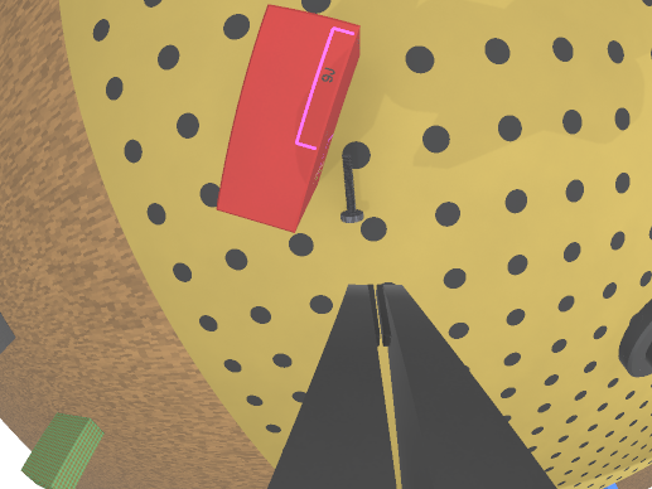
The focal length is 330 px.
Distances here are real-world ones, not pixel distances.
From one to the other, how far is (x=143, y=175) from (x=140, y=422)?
6.022ft

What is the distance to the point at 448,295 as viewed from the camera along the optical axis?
19.3 cm

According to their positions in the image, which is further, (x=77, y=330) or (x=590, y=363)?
(x=77, y=330)

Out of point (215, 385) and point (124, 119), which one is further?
point (215, 385)

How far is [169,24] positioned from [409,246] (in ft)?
0.607

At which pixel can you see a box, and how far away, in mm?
(286, 115), 95 mm

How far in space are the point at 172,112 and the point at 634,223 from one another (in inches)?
11.87

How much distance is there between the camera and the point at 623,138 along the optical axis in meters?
0.138

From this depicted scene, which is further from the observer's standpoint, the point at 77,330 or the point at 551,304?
the point at 77,330

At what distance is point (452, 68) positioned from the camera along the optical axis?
5.54 inches

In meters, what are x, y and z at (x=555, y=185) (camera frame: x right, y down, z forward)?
(0.131, -0.036, 0.158)

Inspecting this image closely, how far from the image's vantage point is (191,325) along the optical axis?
0.223 meters

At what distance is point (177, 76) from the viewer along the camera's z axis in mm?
153

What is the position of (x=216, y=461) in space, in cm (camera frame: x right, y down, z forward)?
(-63.4, 119.0, 150.4)

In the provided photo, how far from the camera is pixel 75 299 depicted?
1.099m

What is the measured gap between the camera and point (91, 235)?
962 millimetres

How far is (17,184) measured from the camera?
90.7 centimetres

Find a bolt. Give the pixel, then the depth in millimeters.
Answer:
(351, 211), 169 millimeters

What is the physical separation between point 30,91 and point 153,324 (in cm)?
98.1
